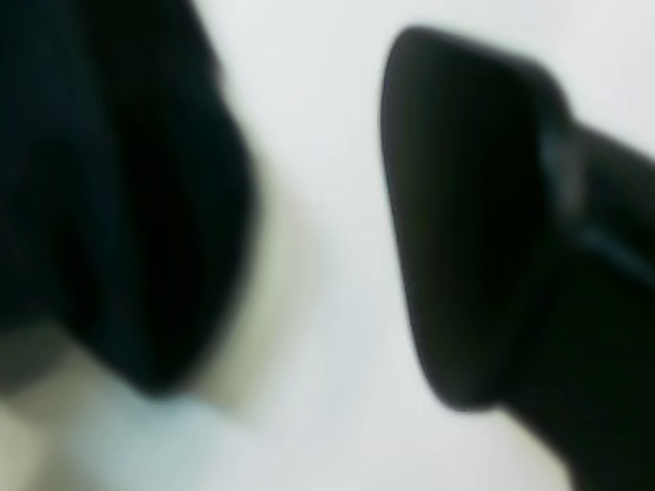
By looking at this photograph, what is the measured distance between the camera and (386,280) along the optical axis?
18.3cm

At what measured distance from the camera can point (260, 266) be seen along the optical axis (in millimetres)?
169

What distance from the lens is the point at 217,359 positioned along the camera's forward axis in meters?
0.17

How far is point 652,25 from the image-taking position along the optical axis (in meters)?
0.20

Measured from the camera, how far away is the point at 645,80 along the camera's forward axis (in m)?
0.20

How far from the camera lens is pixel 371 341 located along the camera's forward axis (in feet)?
0.61

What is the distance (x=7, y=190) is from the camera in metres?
0.12

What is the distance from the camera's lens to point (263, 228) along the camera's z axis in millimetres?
168

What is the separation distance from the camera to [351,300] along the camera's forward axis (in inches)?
7.10
